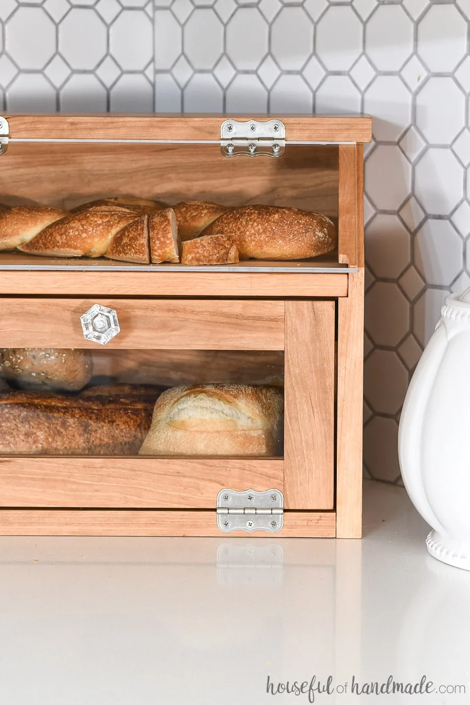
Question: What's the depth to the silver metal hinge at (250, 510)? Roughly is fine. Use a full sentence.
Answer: From the lens, the silver metal hinge at (250, 510) is about 104 cm away.

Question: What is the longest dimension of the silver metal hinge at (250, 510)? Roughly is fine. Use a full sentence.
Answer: The physical length of the silver metal hinge at (250, 510) comes to roughly 6 cm.

